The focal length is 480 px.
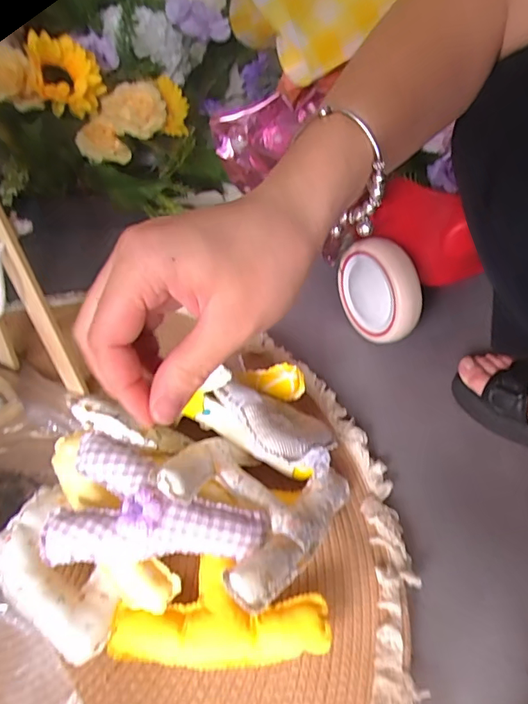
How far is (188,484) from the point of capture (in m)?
0.42

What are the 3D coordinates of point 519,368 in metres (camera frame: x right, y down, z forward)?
(0.327, 0.022, 0.616)

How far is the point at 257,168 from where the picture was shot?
641 mm

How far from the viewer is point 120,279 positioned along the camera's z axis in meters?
0.20

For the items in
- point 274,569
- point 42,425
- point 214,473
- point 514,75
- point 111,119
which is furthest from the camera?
point 111,119

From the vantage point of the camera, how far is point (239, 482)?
47.6cm

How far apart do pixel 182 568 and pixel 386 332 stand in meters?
0.41

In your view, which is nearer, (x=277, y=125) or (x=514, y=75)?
(x=514, y=75)

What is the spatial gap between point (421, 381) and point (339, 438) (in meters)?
0.18

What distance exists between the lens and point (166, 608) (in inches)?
17.02

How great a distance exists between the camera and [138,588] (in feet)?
1.39

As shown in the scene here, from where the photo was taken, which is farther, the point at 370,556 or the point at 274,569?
the point at 370,556

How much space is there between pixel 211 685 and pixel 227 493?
16.0cm

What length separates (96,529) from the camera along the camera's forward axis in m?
0.41

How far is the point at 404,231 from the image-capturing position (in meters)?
0.63

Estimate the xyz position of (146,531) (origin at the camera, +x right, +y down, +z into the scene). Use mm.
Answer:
(-101, 153, 411)

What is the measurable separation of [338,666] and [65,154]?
2.423 ft

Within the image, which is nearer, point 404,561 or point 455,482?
point 404,561

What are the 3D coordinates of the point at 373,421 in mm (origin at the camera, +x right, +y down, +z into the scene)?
(150, 95, 658)

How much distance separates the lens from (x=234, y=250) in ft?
0.69

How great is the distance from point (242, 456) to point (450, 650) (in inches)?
10.48

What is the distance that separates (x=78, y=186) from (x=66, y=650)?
0.69 m

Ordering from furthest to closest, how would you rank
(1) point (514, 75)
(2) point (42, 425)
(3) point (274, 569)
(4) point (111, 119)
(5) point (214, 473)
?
(4) point (111, 119), (2) point (42, 425), (5) point (214, 473), (3) point (274, 569), (1) point (514, 75)
